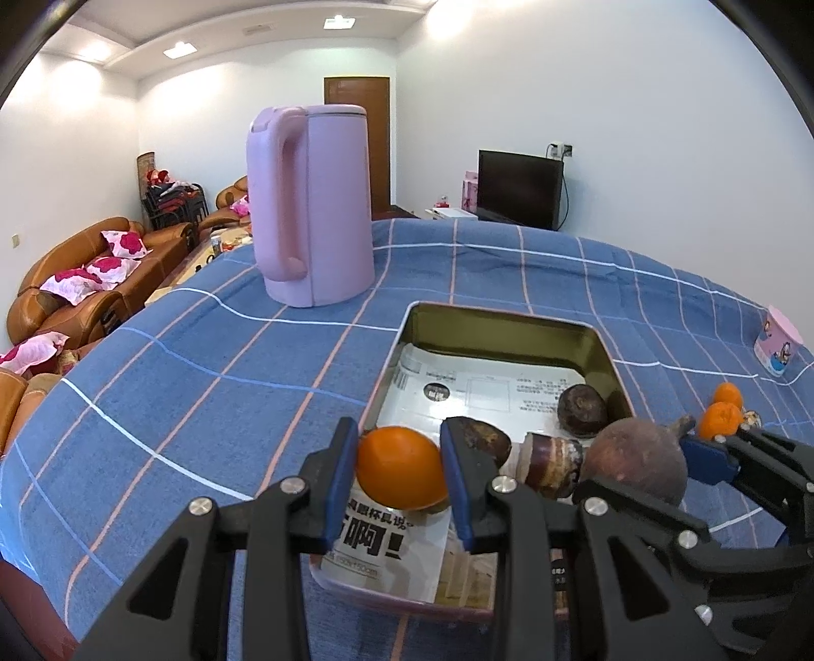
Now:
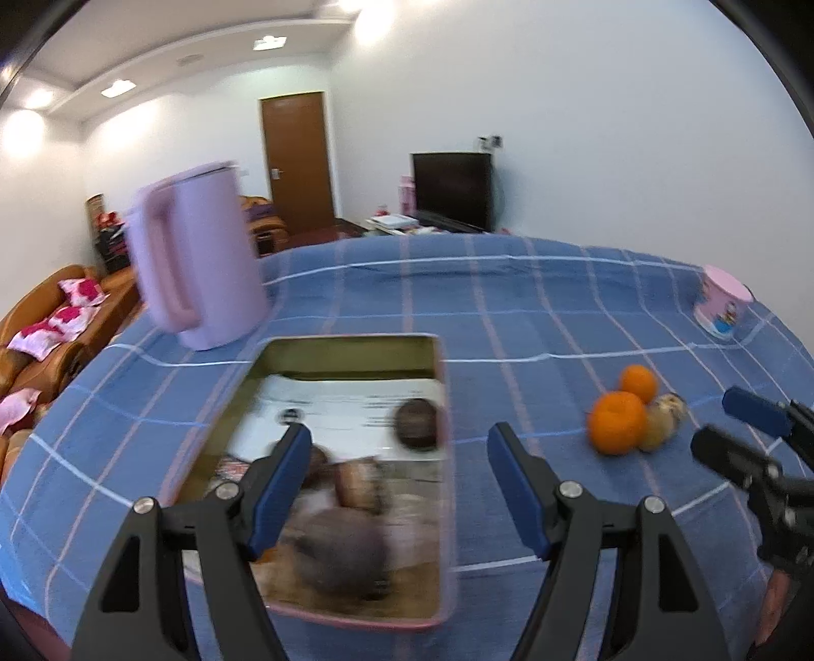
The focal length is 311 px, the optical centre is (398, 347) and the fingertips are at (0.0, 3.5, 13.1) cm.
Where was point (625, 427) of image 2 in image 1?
[731, 432]
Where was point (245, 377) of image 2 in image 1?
[397, 340]
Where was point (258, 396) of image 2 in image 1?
[401, 365]
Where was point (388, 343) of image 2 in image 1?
[547, 328]
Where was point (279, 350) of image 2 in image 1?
[423, 317]
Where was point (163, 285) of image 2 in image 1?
[279, 224]
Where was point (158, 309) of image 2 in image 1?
[269, 249]
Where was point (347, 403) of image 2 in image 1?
[496, 384]
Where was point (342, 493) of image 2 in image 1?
[543, 473]
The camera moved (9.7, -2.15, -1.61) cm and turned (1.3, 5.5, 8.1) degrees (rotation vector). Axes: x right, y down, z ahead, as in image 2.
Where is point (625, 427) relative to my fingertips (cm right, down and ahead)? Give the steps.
Match in image 1: (731, 432)
Lens distortion: too large to triangulate
Depth: about 16.3 cm
Right of the camera: about 15.3 cm
Down from the camera: about 5.3 cm
From the fingertips = (right, down, depth) - fingertips = (15.3, 5.3, 16.3) - (0.0, 3.5, 13.1) = (15.3, 1.8, 3.2) cm
Between the fingers? no
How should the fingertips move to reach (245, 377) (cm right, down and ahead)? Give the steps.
Match in image 1: (397, 340)
Lens distortion: too large to triangulate
Depth: about 21.5 cm
Right of the camera: about -11.6 cm
Down from the camera: about 2.2 cm
From the fingertips = (right, down, depth) - fingertips = (-11.6, 2.2, 21.5) - (0.0, 3.5, 13.1) = (-11.6, -1.3, 8.4) cm
Between the fingers? no
